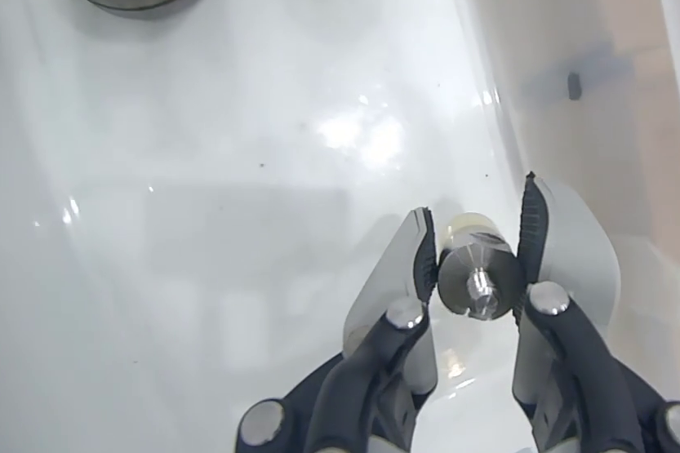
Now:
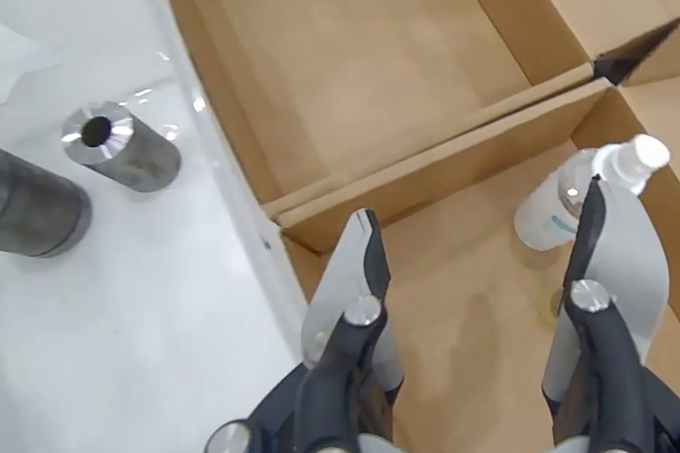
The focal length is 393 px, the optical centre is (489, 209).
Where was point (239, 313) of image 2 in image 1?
[441, 172]
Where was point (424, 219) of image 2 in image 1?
hidden
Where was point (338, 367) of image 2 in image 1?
on the gripper
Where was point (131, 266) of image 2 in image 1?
[287, 66]
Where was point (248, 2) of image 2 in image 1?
out of view
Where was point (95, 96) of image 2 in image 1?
out of view
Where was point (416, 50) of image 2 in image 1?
out of view
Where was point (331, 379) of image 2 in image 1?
on the gripper
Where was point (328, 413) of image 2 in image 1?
on the gripper
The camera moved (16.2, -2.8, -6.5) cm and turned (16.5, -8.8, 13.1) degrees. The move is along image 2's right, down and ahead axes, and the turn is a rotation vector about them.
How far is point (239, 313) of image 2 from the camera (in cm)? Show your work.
In image 1: (441, 172)
Lens distortion: small
With the camera's turn undone = (441, 172) rotated by (-16.5, 8.8, -13.1) degrees = (507, 290)
Disparity in x = 507 - 239 = 268 px
Pixels from centre = 507 - 489 = 18 px
Depth = (focal length * move right - pixels from centre * move ahead) / disparity = (393 * 16.2 - 18 * (-6.5)) / 268 = (6366.6 - (-117)) / 268 = 6483.6 / 268 = 24.2 cm
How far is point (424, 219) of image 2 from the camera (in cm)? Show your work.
In image 1: hidden, so can't triangulate
Depth ~ 27.1 cm
